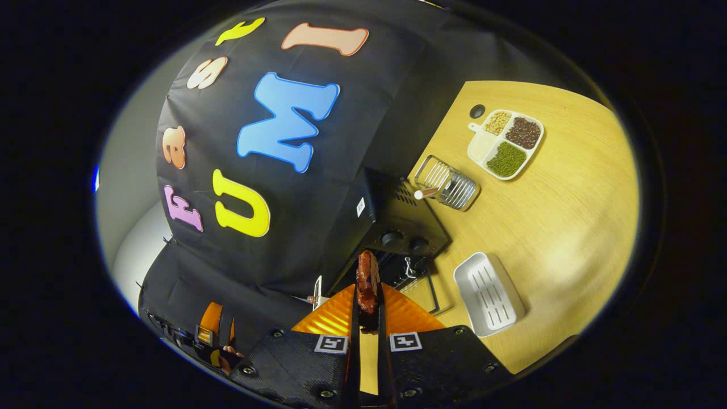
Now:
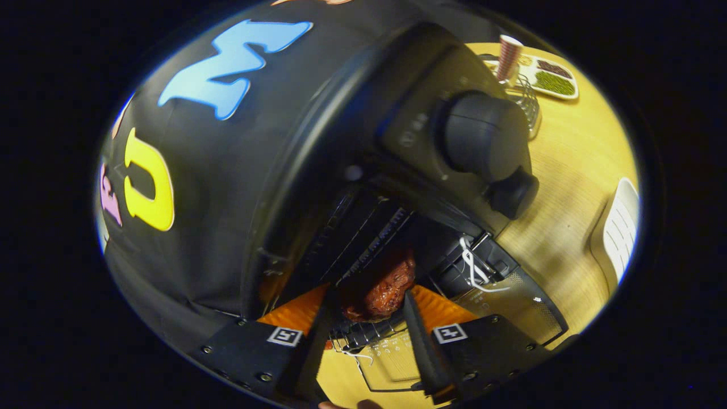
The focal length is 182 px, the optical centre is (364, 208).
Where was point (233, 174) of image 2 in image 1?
[312, 205]
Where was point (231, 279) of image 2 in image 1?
[304, 268]
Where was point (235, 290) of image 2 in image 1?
[305, 275]
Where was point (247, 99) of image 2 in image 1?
[314, 159]
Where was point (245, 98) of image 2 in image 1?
[312, 159]
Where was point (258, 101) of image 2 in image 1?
[323, 163]
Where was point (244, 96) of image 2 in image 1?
[311, 157]
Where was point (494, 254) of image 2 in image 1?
[423, 263]
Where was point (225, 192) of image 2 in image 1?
[307, 215]
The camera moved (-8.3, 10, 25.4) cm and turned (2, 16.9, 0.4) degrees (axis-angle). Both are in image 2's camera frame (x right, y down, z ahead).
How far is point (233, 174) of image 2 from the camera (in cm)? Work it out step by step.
Same point in image 1: (312, 205)
Lens distortion: too large to triangulate
Depth ≈ 32.6 cm
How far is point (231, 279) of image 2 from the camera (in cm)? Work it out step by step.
Same point in image 1: (304, 268)
Lens distortion: too large to triangulate
Depth ≈ 43.4 cm
